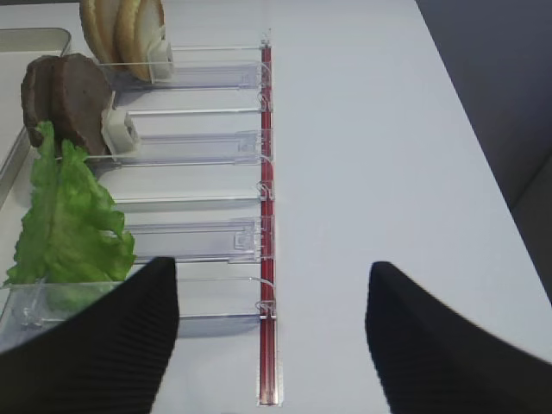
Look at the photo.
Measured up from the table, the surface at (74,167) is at 96 mm.
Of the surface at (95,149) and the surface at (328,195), the surface at (95,149) is higher.
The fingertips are 179 mm off the table.
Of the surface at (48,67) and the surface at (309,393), the surface at (309,393) is lower.
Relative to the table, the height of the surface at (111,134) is 35 mm.
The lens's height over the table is 291 mm.
